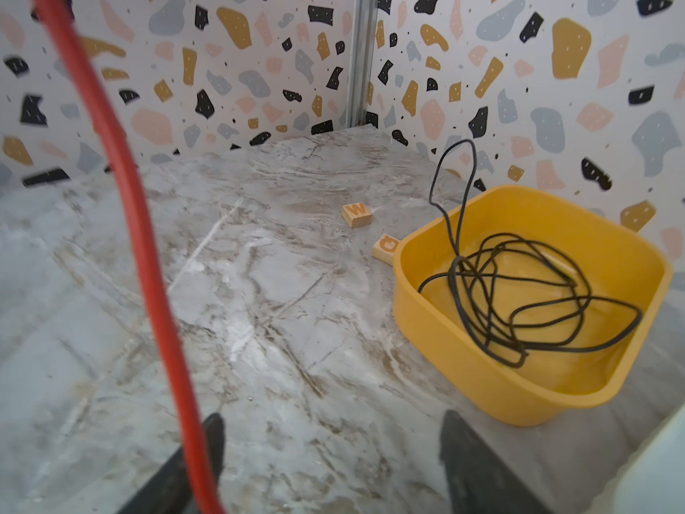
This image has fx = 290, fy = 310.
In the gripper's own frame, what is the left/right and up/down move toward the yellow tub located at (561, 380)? In the gripper frame, pointing the fingers straight at the yellow tub located at (561, 380) calls for a shift of 18.8 centimeters to the right and 10.2 centimeters down.
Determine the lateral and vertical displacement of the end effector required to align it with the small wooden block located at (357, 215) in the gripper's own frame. Shift 3.7 centimeters to the right and 3.5 centimeters down.
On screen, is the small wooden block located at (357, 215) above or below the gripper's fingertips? In the image, the small wooden block located at (357, 215) is above the gripper's fingertips.
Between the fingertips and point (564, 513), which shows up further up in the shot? In the shot, the fingertips appear further up.
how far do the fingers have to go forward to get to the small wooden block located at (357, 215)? 29.5 centimeters or so.
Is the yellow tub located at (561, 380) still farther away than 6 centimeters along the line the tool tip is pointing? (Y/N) Y
